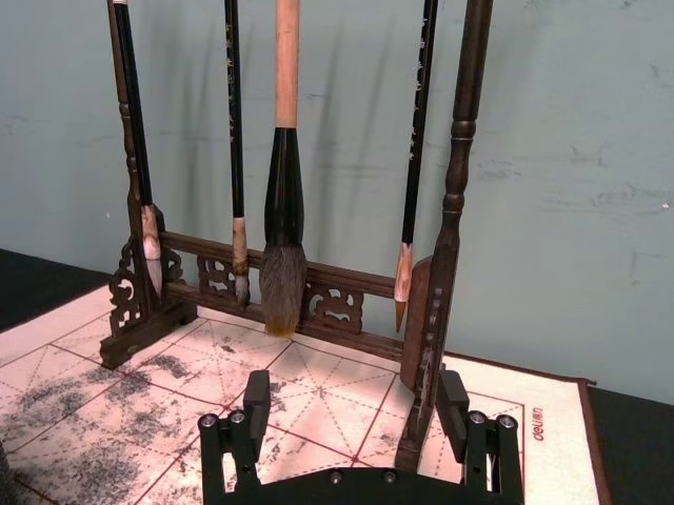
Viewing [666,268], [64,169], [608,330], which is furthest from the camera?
[64,169]

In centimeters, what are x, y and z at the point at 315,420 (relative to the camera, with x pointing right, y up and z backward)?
(-1.4, -11.9, -29.2)

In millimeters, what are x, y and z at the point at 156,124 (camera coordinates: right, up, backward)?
(-187, 134, -433)

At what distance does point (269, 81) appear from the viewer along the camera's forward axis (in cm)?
37.3

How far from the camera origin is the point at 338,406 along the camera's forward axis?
306 mm

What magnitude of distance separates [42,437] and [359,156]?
31.3 cm

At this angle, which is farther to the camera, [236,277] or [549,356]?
[549,356]

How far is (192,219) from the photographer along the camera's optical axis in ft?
1.49

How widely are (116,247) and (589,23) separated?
0.52 meters

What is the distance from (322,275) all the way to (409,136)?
0.14 meters

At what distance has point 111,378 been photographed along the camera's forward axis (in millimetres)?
330

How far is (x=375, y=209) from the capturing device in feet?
1.23

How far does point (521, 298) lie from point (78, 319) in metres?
0.42

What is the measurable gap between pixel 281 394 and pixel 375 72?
268 mm

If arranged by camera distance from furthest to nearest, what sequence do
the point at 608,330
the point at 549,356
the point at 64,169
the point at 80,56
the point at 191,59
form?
the point at 64,169, the point at 80,56, the point at 191,59, the point at 549,356, the point at 608,330

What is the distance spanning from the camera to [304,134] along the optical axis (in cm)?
37.7

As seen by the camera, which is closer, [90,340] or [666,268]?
[666,268]

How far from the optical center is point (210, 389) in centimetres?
31.9

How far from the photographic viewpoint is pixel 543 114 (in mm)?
305

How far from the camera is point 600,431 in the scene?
283 mm

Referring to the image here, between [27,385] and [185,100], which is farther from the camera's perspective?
[185,100]

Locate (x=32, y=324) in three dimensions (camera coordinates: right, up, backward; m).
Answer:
(-0.296, -0.071, -0.401)

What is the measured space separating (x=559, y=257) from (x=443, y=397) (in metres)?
0.23
